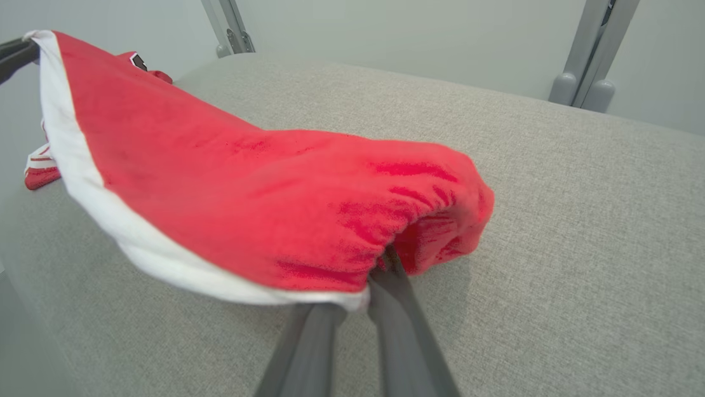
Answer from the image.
Can you tell how far point (501,56) is from the camera, in inches? 26.6 in
How much distance separates the camera from point (289,11), in inches? 35.8 in
Which is farther away in this picture, point (694,62) or point (202,28)? Point (202,28)
Is point (68,246) less than 25 in away from where the picture was taken? Yes or no? Yes
